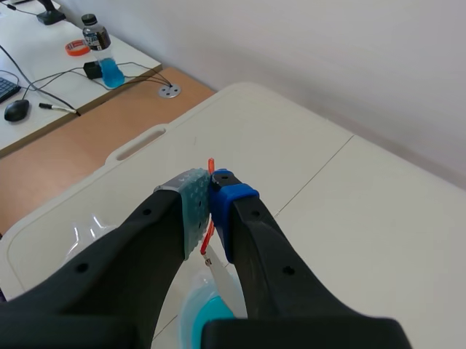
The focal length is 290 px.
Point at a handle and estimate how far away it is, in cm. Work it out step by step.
Position in the image: (154, 132)
Endpoints: (105, 164), (168, 124)
Size in pixels = sqrt((168 - 105)^2 + (164 - 124)^2) = 75 px
Physical size: about 13.5 cm
Distance from the camera = focal length * physical size / size in pixels = 290 * 13.5 / 75 = 52.2 cm
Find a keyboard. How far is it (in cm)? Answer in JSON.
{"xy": [12, 86], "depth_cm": 95.7}
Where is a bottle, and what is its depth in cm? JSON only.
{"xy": [96, 34], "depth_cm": 82.6}
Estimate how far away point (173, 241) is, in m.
0.099
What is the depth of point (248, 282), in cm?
8.3
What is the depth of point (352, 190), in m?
0.434
